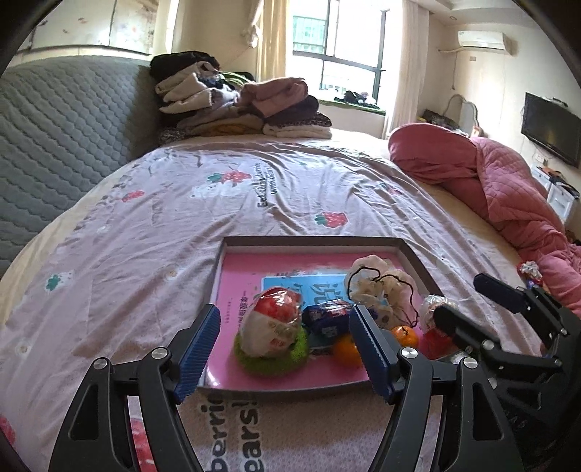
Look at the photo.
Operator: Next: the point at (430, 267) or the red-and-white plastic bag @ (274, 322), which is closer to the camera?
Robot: the red-and-white plastic bag @ (274, 322)
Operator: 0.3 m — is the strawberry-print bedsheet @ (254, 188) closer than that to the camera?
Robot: no
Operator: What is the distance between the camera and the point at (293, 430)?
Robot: approximately 0.15 m
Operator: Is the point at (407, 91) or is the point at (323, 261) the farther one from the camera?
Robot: the point at (407, 91)
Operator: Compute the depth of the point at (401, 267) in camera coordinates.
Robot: approximately 0.34 m
